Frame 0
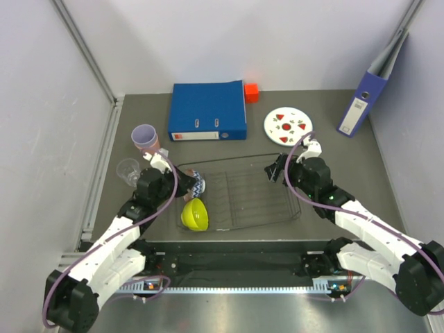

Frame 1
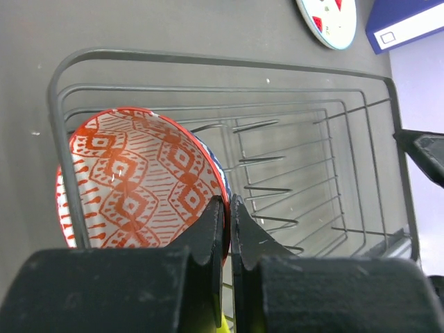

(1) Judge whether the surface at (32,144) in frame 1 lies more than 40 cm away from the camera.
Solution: No
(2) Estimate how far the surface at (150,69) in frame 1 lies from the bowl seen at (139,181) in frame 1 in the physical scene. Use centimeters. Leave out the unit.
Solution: 12.4
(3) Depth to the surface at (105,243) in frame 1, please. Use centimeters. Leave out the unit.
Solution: 18.0
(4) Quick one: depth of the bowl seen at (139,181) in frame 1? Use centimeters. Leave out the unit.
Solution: 18.2
